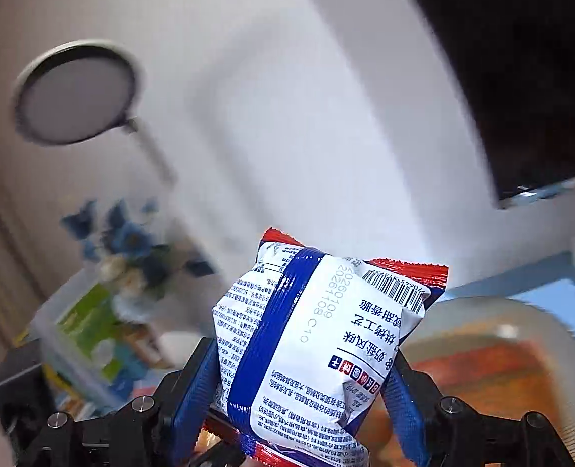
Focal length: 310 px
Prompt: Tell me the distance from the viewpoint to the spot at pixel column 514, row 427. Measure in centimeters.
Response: That's 5.5 centimeters.

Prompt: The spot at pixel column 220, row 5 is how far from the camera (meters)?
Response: Estimated at 0.320 meters.

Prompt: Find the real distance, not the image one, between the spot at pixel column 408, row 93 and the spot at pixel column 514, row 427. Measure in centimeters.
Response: approx 34.5 centimeters

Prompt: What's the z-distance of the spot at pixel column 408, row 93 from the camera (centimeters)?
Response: Somewhere near 31.2 centimeters.

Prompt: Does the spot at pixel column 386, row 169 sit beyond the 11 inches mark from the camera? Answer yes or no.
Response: yes

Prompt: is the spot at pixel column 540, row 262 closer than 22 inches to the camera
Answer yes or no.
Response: yes

